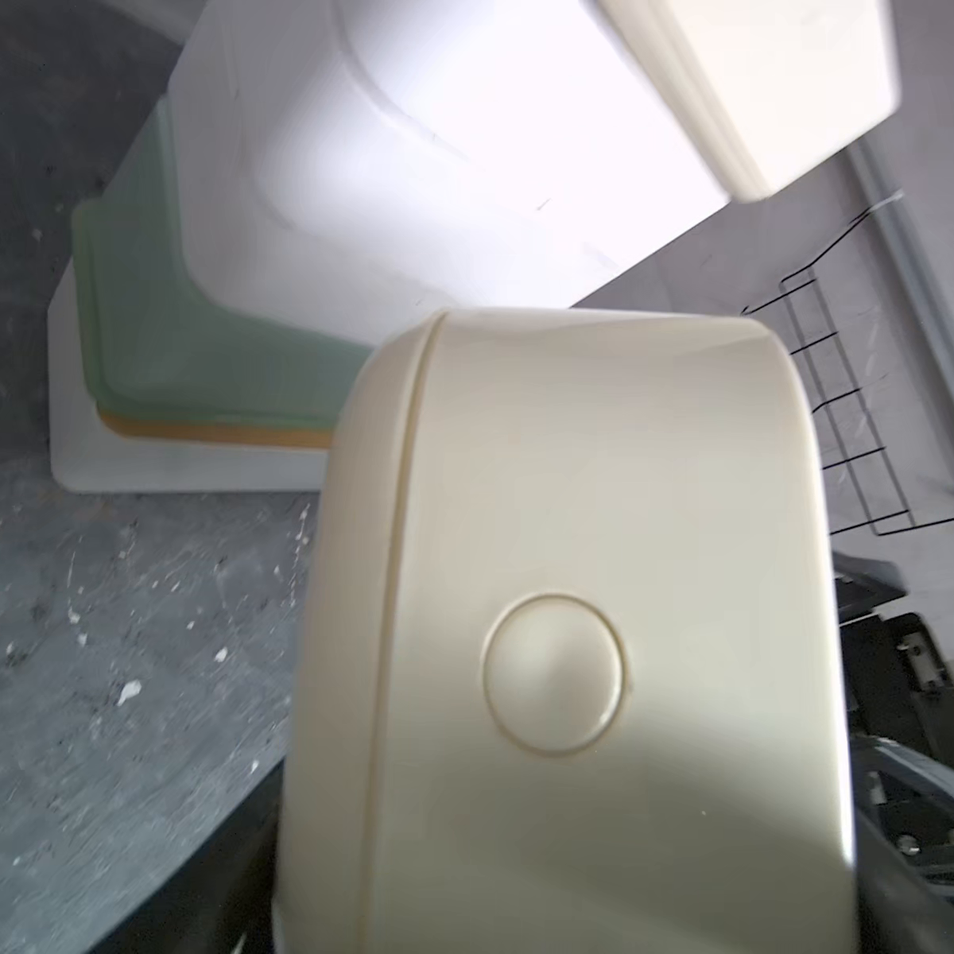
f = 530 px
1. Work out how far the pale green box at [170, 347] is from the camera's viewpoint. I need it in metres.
0.25 metres
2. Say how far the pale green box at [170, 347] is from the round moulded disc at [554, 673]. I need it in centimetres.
26 centimetres
